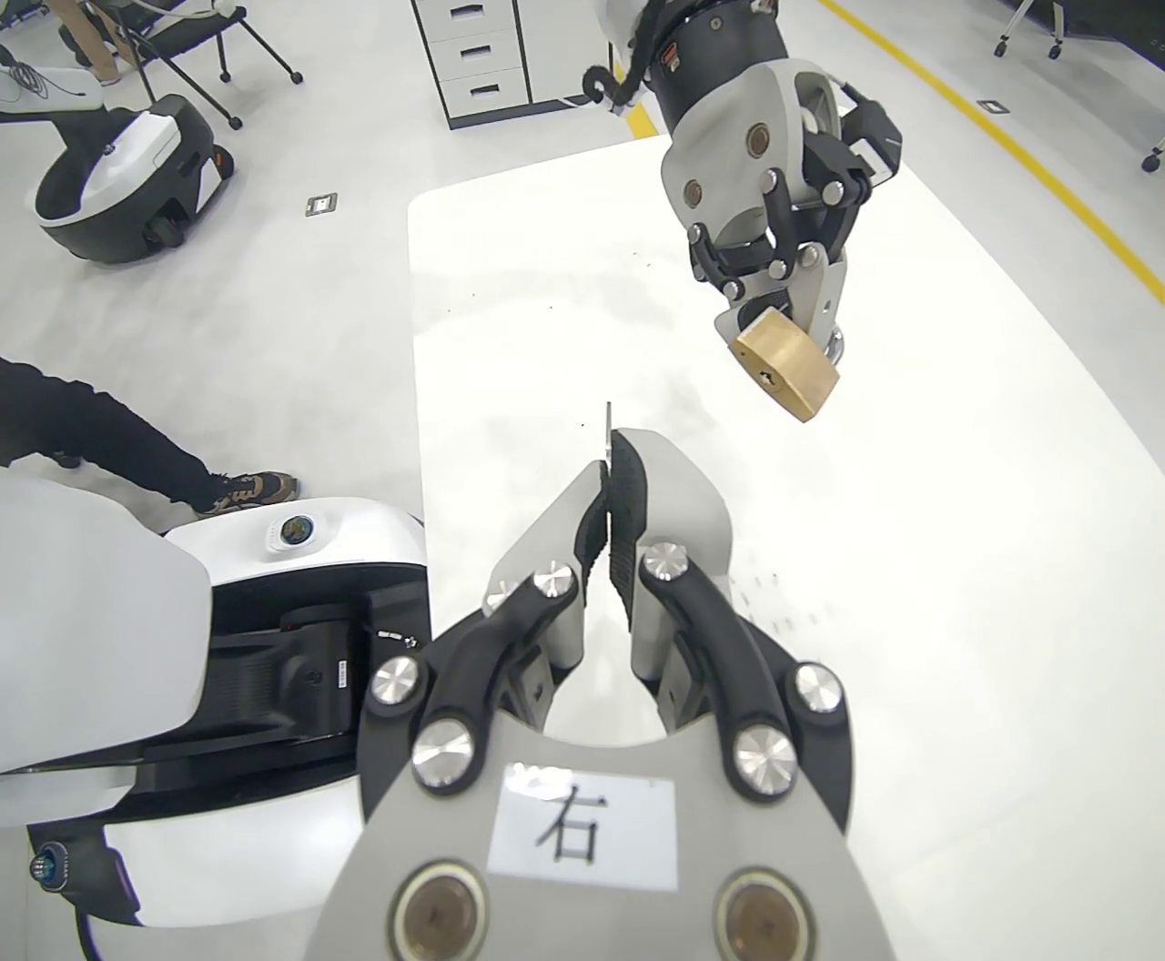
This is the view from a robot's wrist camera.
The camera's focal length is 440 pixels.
**Question:** How long does the lock measure from end to end (centimeters)? No need to be exact. Digits only.
**Answer:** 5

**Question:** Please tell me the depth of the drawer cabinet as seen from the camera. Give it in centimeters. No need to be exact. Digits only.
**Answer:** 167

